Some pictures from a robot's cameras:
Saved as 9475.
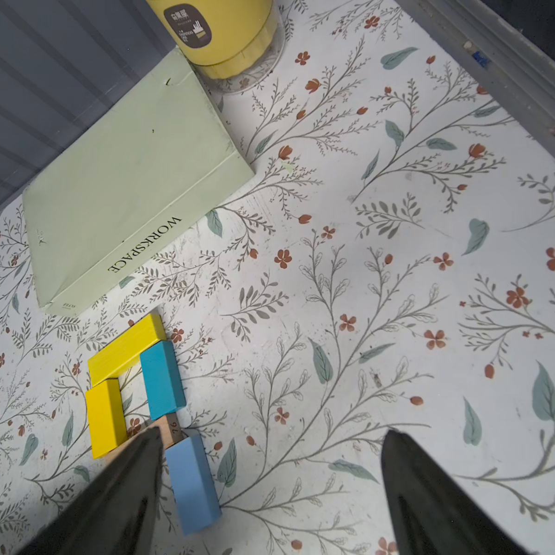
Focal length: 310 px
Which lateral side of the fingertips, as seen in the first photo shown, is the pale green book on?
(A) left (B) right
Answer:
(A)
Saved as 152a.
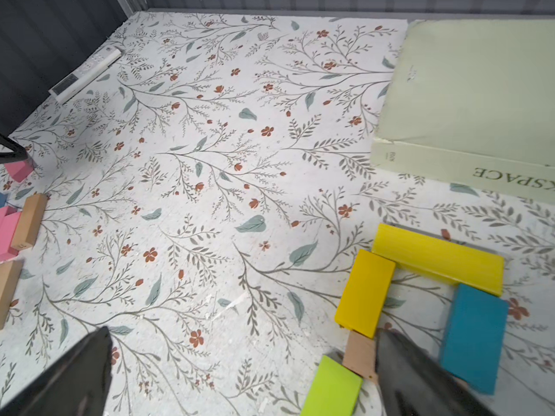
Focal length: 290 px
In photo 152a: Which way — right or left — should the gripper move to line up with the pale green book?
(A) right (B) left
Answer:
(A)
